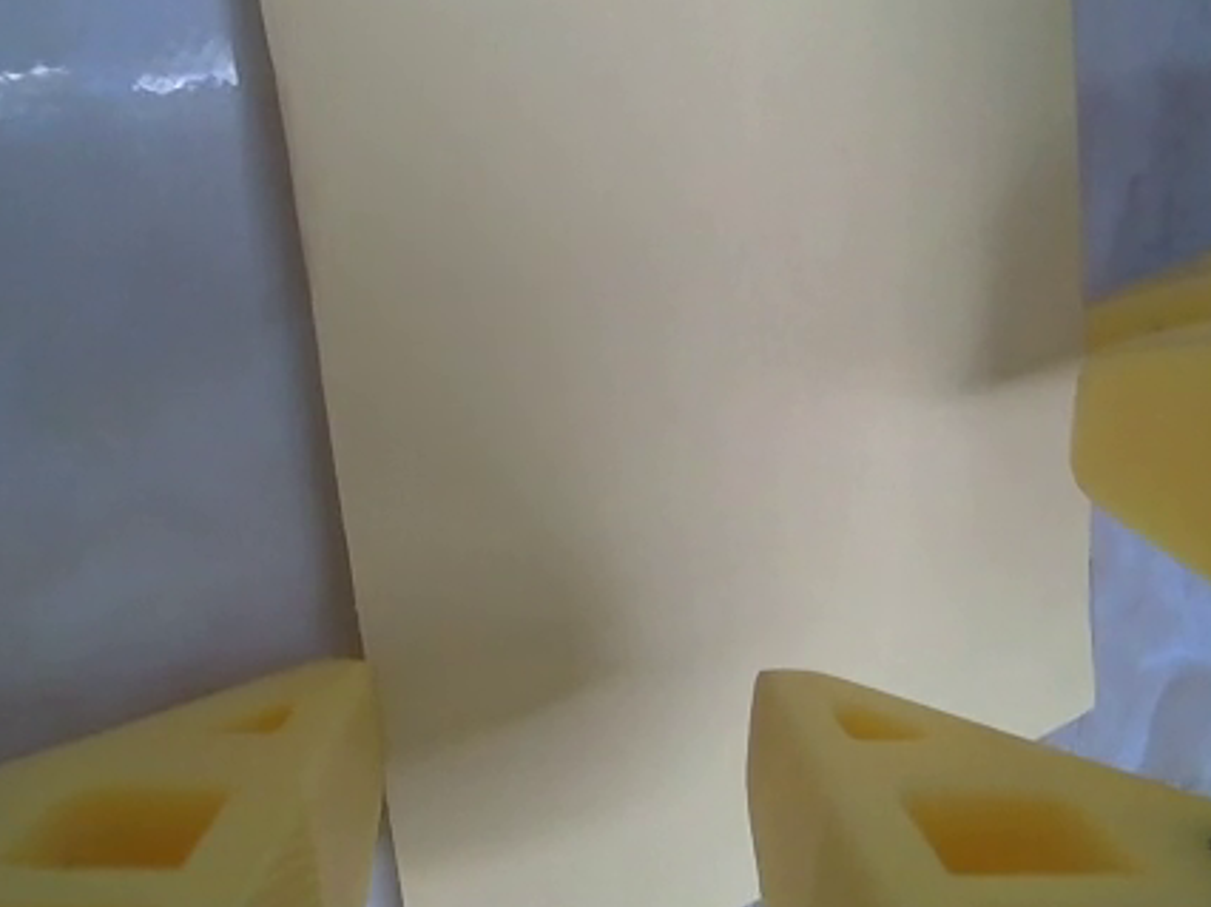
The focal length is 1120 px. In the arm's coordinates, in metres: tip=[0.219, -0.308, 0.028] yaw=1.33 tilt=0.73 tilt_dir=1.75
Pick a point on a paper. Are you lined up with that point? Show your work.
Paper: at (663, 186)
Where the gripper would land if it went straight down: (470, 655)
Gap right in the image: about 0.022 m
Gap up in the image: about 0.043 m
Image right, in the arm's axes = (cos(yaw), sin(yaw)) = (cos(1.33), sin(1.33)) = (0.238, 0.971)
Image up, in the arm's axes = (-sin(yaw), cos(yaw)) = (-0.971, 0.238)
Move = gap right * image right + gap up * image up = 0.022 * (0.238, 0.971) + 0.043 * (-0.971, 0.238) = (-0.037, 0.032) m
Goal = tip + move = (0.219, -0.308) + (-0.037, 0.032) = (0.182, -0.276) m
Length of the move = sqrt((-0.037)^2 + 0.032^2) = 0.049 m
Lined up (within 0.02 m)? 0.049 >= 0.02, so no
